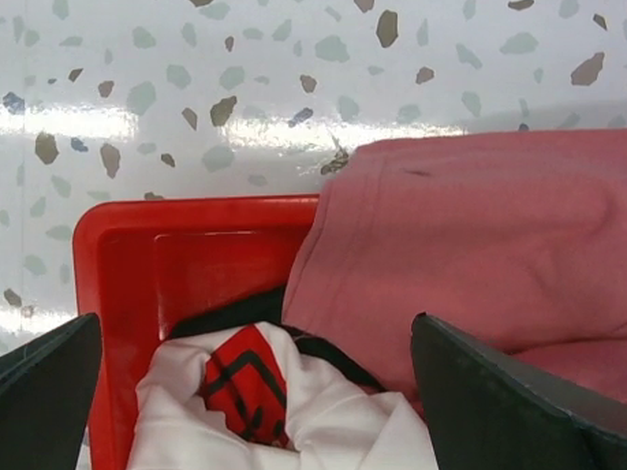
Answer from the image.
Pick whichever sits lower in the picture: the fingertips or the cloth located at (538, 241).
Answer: the fingertips
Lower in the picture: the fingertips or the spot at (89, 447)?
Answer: the spot at (89, 447)
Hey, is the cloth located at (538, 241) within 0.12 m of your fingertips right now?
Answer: no
